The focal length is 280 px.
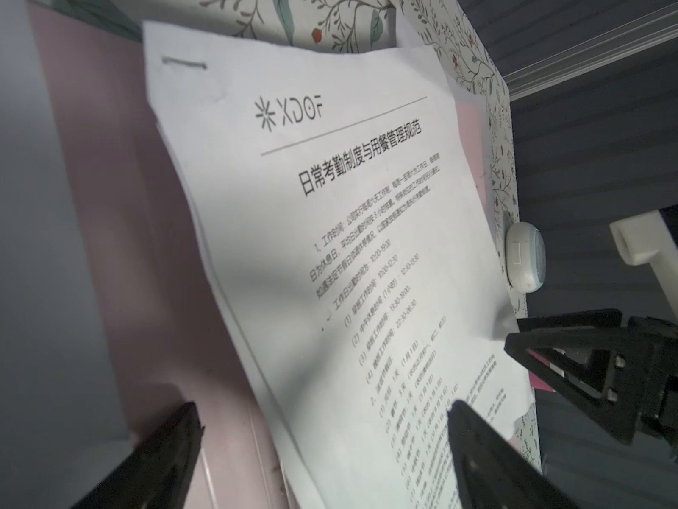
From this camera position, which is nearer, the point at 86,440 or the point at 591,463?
the point at 86,440

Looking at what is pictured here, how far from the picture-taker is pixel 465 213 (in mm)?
238

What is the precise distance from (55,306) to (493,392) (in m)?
0.278

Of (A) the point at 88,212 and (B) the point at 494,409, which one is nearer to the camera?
(A) the point at 88,212

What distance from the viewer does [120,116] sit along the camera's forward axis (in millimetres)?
84

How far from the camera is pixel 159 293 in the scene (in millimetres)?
90

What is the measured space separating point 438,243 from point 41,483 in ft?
0.673

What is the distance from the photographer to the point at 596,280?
564 millimetres

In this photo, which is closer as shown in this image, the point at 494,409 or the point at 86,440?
the point at 86,440

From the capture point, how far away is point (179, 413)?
3.27 inches

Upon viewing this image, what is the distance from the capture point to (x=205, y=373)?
0.325ft

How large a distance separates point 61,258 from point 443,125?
0.794ft

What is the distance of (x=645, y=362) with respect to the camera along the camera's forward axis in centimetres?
17.9

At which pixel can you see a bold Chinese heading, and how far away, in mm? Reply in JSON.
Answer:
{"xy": [359, 158], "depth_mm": 148}

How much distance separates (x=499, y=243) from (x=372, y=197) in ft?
1.209

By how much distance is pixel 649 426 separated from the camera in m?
0.192

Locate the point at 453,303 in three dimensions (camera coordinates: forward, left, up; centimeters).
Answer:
(20.8, -8.1, -3.2)

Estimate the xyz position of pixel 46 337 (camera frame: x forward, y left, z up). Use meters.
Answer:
(0.070, 0.076, -0.020)
